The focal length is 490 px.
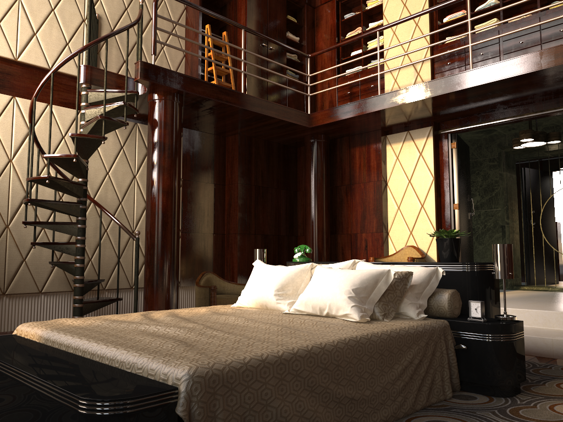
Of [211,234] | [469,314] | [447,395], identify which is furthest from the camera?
[211,234]

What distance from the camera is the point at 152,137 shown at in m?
4.42

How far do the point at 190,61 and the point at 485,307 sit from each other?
4.33 metres

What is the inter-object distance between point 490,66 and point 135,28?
12.0ft

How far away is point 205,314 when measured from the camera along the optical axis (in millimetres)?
2639

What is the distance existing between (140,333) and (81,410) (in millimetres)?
739

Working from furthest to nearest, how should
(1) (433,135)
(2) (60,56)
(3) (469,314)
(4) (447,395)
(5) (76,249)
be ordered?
(1) (433,135), (2) (60,56), (5) (76,249), (3) (469,314), (4) (447,395)

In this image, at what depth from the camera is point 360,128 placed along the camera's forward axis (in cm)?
574

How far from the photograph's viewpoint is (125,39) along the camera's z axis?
17.1ft

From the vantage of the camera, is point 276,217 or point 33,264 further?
point 276,217

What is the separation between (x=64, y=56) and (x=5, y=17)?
56cm

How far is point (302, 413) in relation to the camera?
1.65 m

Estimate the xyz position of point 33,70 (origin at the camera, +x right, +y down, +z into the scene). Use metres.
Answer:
(-2.35, -1.33, 4.62)

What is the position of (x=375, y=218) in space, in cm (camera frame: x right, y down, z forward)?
(110, 9, 573)

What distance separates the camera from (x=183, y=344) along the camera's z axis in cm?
172

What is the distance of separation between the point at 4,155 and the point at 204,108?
187 centimetres

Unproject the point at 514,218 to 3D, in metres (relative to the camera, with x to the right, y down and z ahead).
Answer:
(3.13, 0.10, 6.56)

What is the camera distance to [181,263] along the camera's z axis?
552cm

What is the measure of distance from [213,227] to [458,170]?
2.89 metres

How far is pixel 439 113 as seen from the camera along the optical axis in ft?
16.8

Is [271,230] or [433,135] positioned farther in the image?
[271,230]

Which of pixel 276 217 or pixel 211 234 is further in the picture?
pixel 276 217

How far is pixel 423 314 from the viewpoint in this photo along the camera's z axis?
251 centimetres
